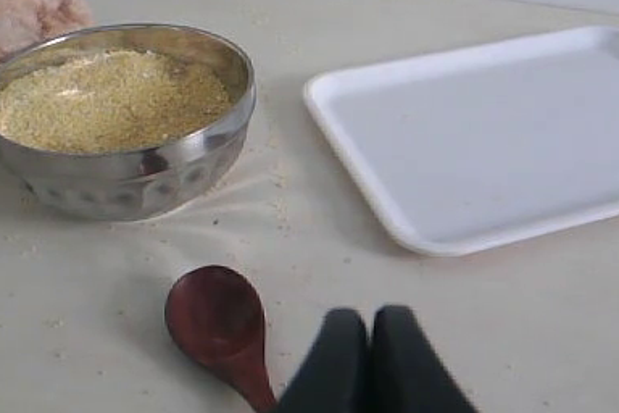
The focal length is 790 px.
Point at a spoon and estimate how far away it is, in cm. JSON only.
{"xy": [211, 310], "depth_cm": 36.0}
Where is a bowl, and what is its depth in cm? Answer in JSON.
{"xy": [141, 184], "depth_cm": 37.4}
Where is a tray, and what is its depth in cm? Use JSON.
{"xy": [477, 149], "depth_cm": 48.3}
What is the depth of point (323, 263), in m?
0.399
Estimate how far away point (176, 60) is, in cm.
46.9
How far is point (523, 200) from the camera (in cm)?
44.1
